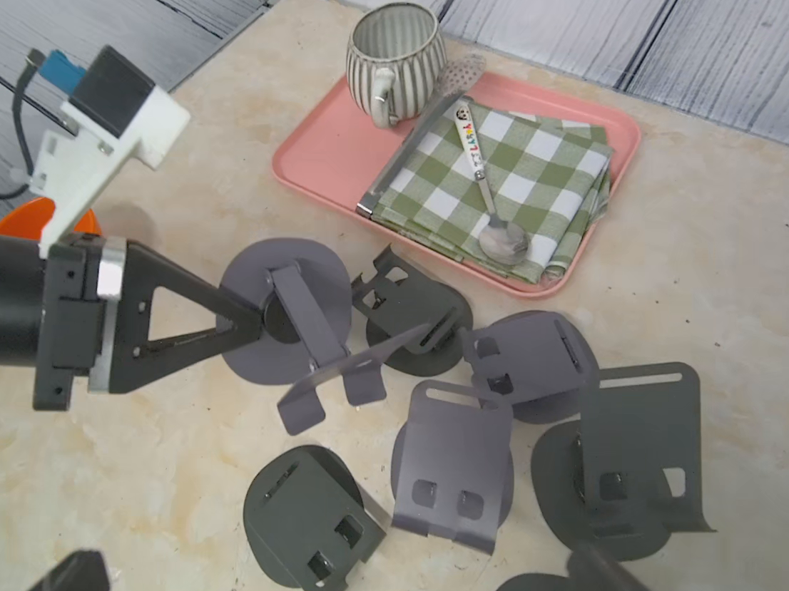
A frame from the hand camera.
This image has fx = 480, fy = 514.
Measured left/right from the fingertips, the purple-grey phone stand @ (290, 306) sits 27 millimeters left.
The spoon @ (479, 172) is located 385 millimeters from the end effector's fingertips.
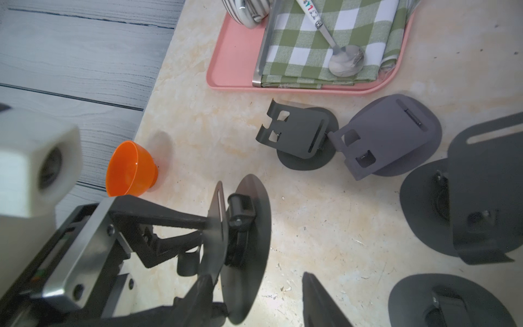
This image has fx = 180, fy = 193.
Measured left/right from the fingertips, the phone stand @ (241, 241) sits 11 millimeters left.
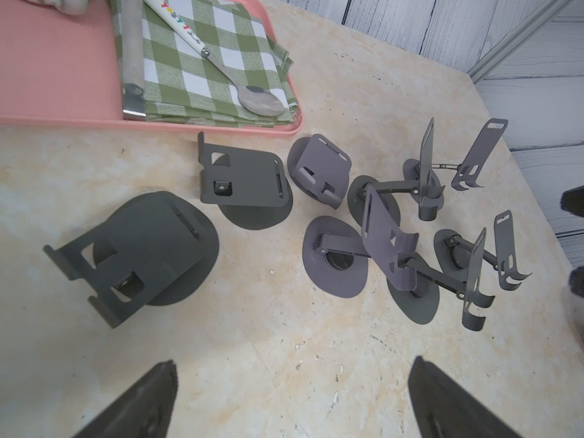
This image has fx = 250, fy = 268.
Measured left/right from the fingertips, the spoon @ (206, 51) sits 83 millimeters left.
